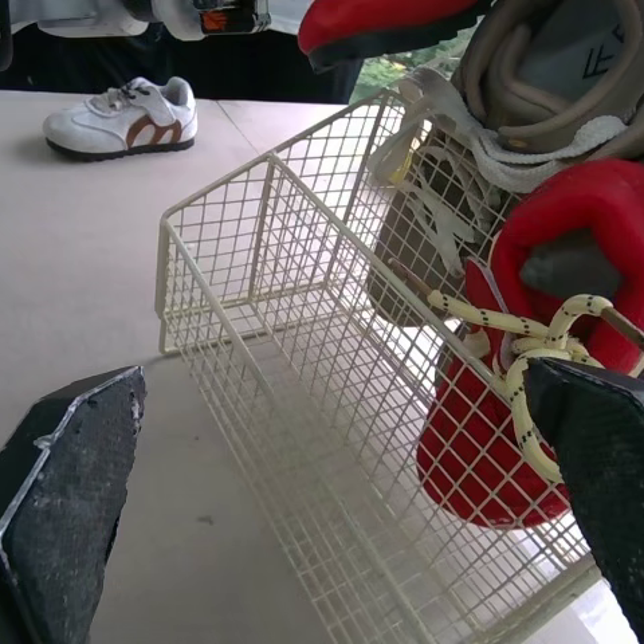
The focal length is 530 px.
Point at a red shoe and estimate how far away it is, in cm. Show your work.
Position in the image: (341, 30)
Edge pixels: (298, 35), (455, 35)
Apparent size = 455 − 298 = 157 px
Actual size ≈ 7.1 cm
Distance = focal length × actual size / apparent size = 530 × 7.1 / 157 = 24.0 cm
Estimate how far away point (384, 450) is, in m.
0.33
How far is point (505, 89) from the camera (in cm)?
23.1
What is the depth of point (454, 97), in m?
0.25
